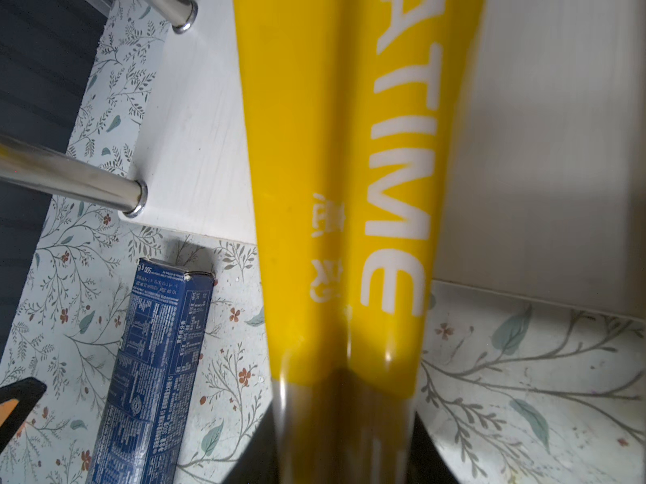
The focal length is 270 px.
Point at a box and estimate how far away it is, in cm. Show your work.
Position in the image: (153, 377)
Endpoints: (113, 369), (192, 387)
Apparent span = sqrt((192 - 113)^2 + (387 - 369)^2) = 81 px
True span ≈ 7.1 cm
Distance from the camera = focal length * true span / apparent span = 270 * 7.1 / 81 = 23.7 cm
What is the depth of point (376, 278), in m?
0.058
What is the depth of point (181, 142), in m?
0.215
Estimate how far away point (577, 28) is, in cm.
12.2
